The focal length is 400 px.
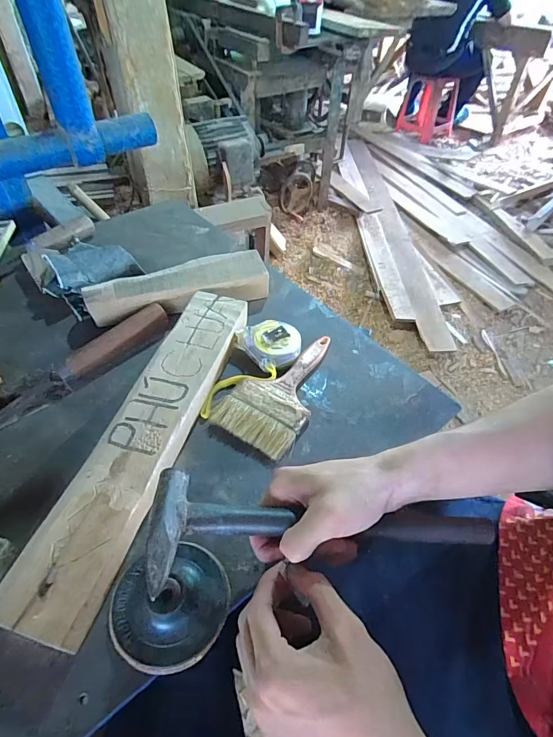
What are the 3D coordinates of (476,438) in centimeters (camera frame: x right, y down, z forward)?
(16.1, 5.7, 32.2)

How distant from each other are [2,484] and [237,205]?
1.023m

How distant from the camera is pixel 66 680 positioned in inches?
11.00

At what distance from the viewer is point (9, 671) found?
0.921ft

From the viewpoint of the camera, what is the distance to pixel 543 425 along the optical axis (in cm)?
32.5

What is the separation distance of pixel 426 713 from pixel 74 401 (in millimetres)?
435

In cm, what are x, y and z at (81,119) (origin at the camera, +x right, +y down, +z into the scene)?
(-15.8, -20.1, 33.4)

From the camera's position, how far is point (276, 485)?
0.316 m

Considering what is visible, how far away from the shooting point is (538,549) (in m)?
0.338

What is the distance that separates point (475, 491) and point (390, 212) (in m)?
2.122

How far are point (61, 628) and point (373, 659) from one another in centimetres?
21.2

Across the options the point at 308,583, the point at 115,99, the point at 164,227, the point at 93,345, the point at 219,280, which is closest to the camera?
the point at 308,583

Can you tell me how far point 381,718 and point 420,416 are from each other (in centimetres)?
29.8

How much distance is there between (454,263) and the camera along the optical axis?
1989 mm

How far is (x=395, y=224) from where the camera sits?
2138 millimetres

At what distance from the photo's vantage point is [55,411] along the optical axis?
0.440m

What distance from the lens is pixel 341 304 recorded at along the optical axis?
1.816m

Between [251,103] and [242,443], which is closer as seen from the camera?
[242,443]

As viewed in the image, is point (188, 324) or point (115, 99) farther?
point (115, 99)

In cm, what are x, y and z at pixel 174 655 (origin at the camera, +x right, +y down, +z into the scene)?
(-7.4, 21.0, 28.4)

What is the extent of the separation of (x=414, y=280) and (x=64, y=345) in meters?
1.638

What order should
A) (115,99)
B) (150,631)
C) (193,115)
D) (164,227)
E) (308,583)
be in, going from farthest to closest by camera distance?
(193,115), (115,99), (164,227), (150,631), (308,583)
